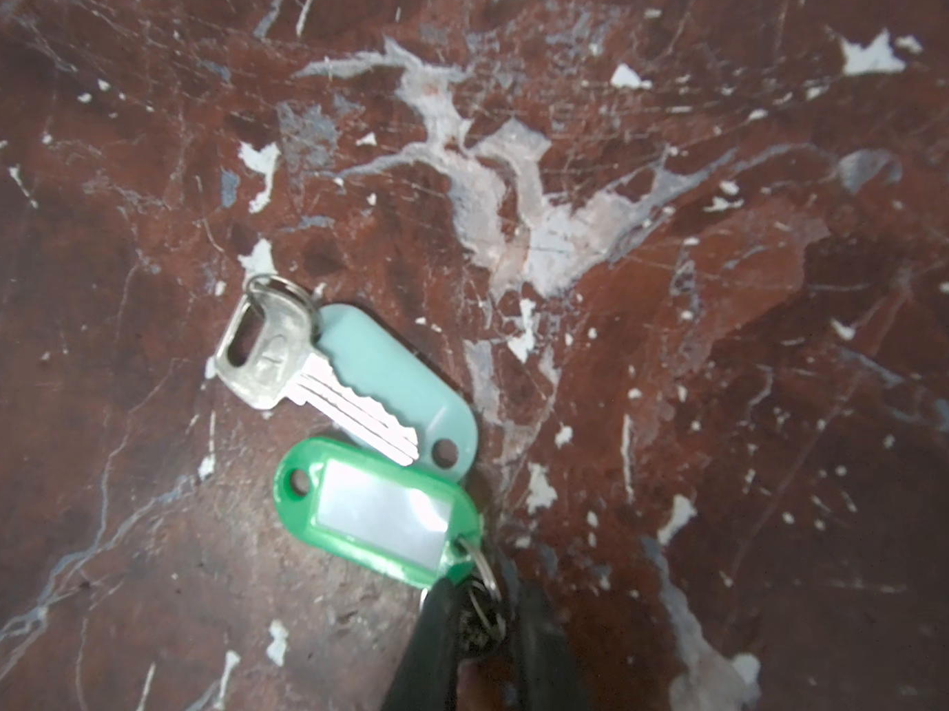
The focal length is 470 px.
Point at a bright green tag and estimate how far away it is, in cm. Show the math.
Position in the image: (363, 507)
Endpoints: (277, 470), (463, 546)
Size in pixels = √((463 - 277)² + (546 - 470)²) = 201 px
Real size ≈ 4.5 cm
Depth = focal length × real size / size in pixels = 470 × 4.5 / 201 = 10.5 cm
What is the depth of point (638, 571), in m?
0.096
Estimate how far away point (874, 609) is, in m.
0.090
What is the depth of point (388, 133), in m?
0.111
